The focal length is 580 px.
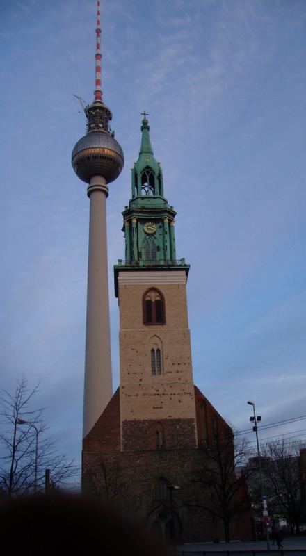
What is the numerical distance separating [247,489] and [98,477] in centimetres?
1127

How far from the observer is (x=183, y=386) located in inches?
1746

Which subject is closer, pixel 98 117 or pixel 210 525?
pixel 210 525

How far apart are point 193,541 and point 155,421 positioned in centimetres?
854

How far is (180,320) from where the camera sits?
46594mm

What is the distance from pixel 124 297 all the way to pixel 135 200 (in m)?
11.0

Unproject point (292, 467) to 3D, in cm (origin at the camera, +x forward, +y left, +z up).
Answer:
(6738, -1626, -2209)

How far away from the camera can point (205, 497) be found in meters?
40.5

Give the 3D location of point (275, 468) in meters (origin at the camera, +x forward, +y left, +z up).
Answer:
(68.31, -14.51, -22.57)

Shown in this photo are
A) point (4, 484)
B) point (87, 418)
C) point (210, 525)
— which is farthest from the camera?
point (87, 418)

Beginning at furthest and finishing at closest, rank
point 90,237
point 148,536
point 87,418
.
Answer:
1. point 90,237
2. point 87,418
3. point 148,536

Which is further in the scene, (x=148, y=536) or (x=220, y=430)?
(x=220, y=430)

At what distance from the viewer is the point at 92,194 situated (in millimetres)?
63438

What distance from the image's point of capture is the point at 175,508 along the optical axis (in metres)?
40.1

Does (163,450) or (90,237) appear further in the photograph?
(90,237)

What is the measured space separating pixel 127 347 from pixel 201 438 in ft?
28.9

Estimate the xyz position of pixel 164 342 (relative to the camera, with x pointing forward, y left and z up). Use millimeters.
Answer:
(45625, -906, -5079)

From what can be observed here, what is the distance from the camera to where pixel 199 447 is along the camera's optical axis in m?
42.5

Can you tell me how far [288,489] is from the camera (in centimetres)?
5331

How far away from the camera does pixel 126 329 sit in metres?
45.8

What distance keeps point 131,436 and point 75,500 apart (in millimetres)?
42405

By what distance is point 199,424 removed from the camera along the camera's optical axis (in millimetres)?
43781

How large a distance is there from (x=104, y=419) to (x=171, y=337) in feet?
27.2
